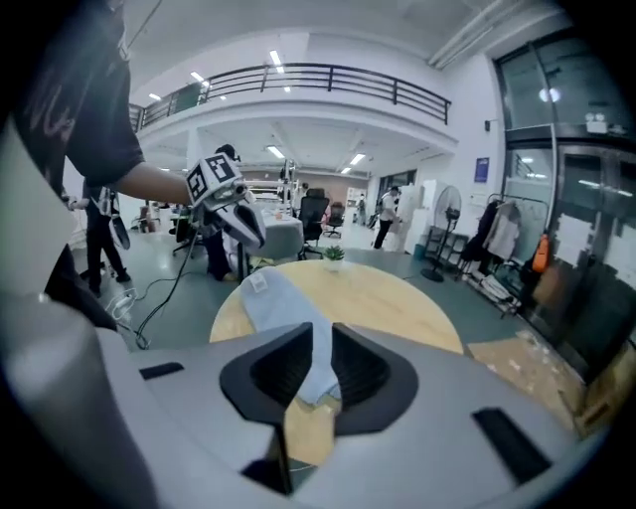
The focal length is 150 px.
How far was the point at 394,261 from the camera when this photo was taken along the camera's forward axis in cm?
269.6

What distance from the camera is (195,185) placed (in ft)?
0.696

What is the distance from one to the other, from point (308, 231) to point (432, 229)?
253.5cm

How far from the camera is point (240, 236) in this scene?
249 millimetres

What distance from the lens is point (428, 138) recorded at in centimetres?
214.9

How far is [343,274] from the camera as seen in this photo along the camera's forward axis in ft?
1.727

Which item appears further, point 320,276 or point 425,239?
point 425,239

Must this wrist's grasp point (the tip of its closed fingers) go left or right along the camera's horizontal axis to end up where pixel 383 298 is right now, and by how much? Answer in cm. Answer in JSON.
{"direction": "right", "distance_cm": 18.5}

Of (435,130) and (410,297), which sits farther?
(435,130)

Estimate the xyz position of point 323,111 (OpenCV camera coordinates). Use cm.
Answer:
(1.4, -243.8, 207.6)

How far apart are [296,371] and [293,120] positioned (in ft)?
11.246

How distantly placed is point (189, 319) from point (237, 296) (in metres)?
1.373

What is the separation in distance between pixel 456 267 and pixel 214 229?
11.048ft

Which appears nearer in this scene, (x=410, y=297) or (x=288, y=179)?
(x=410, y=297)

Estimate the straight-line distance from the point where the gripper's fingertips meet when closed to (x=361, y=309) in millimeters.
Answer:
298

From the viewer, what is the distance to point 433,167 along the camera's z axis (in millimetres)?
2916

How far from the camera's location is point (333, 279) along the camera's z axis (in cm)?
48.9

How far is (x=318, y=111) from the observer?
2.076 metres

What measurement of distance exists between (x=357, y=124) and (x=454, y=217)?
229.5 centimetres

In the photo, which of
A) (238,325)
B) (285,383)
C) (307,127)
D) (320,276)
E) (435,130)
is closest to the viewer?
(285,383)

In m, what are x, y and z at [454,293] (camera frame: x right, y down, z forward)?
(1.889, 0.616, 1.699)

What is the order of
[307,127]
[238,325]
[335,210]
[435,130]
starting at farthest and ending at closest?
[335,210]
[307,127]
[435,130]
[238,325]

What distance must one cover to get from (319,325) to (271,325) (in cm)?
10.0

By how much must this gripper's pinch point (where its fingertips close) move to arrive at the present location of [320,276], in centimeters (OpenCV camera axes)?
(0.0, 3.5, 39.2)

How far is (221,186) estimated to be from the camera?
8.95 inches

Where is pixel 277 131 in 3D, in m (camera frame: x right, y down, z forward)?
(-1.105, -2.932, 3.047)

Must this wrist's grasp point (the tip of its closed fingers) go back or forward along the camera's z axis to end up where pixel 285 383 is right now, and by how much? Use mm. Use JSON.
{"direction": "back", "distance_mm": 36}
